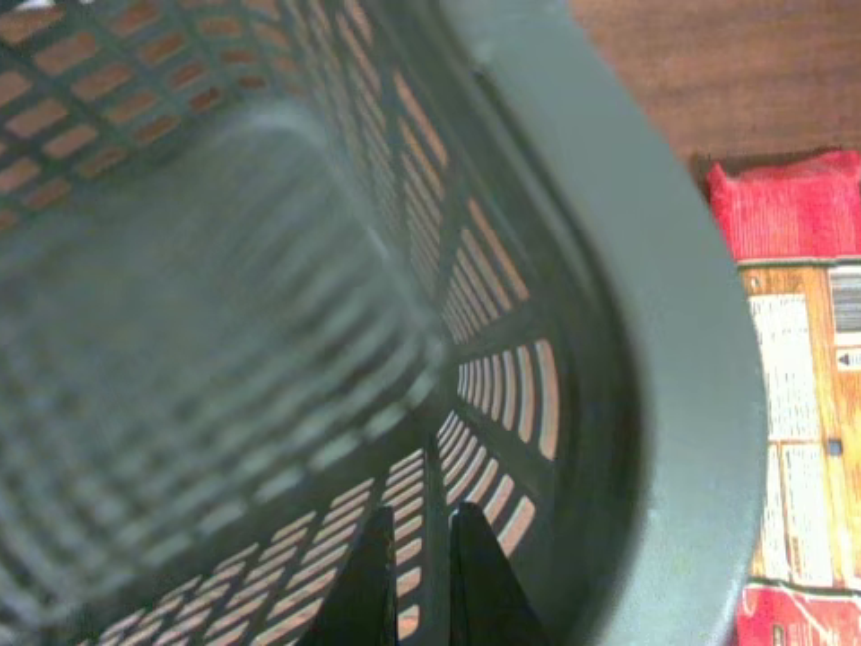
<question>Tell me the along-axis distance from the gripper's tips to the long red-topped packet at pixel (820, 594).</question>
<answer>Estimated 15.0 centimetres.</answer>
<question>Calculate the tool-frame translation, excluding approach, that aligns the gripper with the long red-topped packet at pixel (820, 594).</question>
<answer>It's 20.6 centimetres right and 19.0 centimetres down.</answer>
